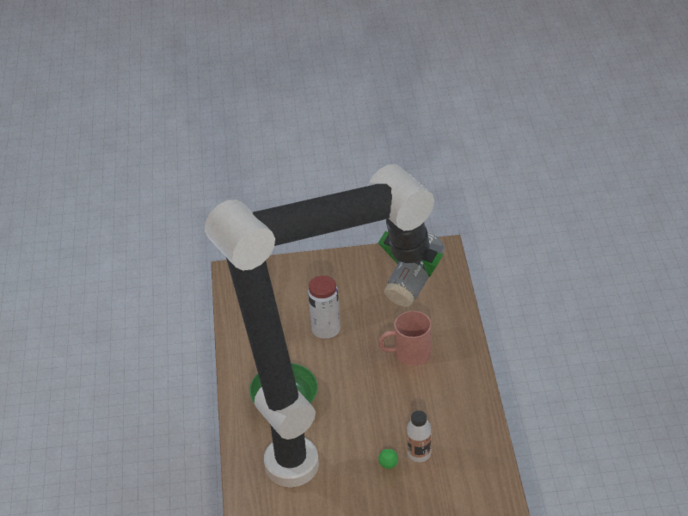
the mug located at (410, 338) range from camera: 2.8m
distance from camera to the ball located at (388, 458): 2.6m
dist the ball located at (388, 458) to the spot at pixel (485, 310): 1.4m
